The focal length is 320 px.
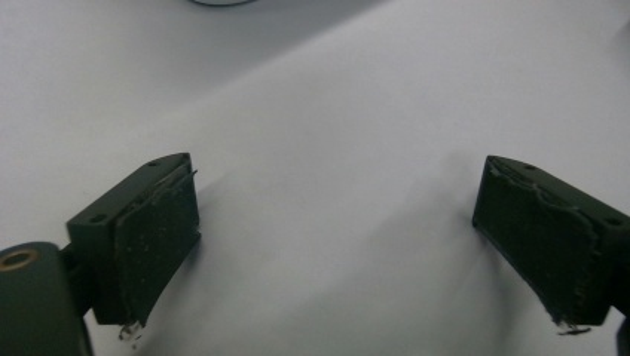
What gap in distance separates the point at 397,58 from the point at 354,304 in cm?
9.4

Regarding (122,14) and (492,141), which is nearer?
(492,141)

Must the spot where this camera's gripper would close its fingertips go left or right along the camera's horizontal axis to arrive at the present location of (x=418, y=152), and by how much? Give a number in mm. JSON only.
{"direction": "right", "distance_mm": 25}

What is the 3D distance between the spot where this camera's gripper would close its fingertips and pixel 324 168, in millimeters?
10

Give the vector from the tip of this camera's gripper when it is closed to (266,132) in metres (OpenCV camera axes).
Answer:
(-0.027, -0.018, 0.000)

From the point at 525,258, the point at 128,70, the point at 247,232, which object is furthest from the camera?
the point at 128,70

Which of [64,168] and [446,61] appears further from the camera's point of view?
[446,61]

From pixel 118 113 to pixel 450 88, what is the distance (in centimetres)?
12.2

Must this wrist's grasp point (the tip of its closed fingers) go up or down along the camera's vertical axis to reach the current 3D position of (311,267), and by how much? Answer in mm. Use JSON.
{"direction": "down", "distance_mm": 24}

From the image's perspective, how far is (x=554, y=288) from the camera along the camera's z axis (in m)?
0.061

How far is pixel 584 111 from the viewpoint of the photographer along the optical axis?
0.389 feet

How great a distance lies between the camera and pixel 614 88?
0.404ft

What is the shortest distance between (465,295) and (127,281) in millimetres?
85

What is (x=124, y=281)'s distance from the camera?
0.060m

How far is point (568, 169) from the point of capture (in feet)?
0.354

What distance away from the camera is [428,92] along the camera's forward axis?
0.396 ft

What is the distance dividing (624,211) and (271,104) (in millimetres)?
121

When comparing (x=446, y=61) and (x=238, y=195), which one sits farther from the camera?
(x=446, y=61)

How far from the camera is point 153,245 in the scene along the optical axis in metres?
0.068

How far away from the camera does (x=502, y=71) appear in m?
0.126

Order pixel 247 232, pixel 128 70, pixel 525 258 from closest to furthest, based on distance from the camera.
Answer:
1. pixel 525 258
2. pixel 247 232
3. pixel 128 70

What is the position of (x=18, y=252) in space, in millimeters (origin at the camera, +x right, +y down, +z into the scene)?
(-52, 13, 57)

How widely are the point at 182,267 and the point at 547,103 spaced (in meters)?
0.138

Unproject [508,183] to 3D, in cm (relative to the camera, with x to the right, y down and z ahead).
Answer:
(4.3, 0.1, 7.2)

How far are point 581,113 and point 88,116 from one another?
17.9cm

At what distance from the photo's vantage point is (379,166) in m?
0.107

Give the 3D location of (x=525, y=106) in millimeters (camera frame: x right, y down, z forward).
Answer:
(78, -27, 119)
